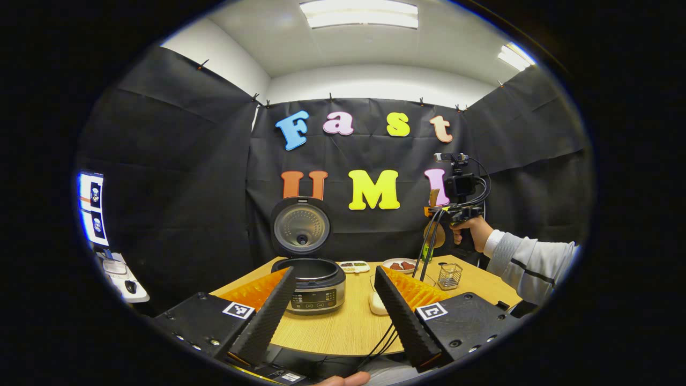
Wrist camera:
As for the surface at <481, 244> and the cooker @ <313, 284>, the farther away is the cooker @ <313, 284>.
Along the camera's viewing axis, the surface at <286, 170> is 121.5 centimetres out.
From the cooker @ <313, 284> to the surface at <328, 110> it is 139.0 centimetres.
